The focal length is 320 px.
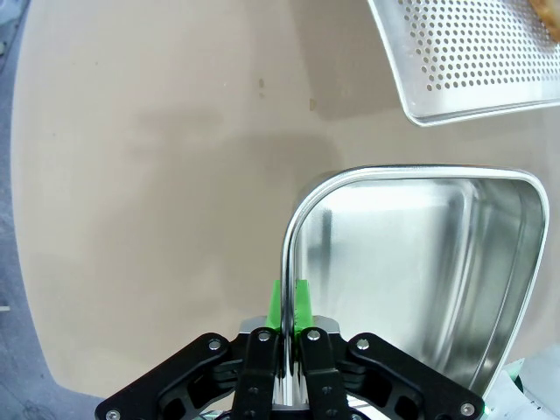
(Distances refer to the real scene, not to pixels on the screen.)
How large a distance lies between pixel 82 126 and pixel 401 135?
36.0 cm

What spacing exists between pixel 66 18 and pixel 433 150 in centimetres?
47.5

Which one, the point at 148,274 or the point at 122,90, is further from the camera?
the point at 148,274

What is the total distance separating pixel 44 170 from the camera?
0.30 meters

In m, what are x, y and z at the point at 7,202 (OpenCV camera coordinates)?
(-1.190, -0.049, 1.020)

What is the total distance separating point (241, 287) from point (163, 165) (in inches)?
6.29

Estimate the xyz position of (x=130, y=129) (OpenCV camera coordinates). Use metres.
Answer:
(-0.158, -0.090, 0.304)

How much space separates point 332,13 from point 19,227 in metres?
0.46

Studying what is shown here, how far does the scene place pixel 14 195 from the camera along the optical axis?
296 mm

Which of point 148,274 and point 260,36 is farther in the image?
point 148,274

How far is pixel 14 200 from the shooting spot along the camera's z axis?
0.975 feet

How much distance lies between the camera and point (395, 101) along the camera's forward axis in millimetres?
330

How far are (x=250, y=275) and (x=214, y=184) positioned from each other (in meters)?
0.11

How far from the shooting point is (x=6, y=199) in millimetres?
1017

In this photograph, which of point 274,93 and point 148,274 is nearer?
point 274,93

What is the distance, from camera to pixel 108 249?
0.33 m

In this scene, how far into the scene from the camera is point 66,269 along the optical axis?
1.058 ft

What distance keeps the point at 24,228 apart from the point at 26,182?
0.06m

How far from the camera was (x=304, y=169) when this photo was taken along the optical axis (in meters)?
0.33

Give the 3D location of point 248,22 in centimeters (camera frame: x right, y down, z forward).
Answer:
(-3.4, -20.5, 29.6)

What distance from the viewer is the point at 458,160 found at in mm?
353
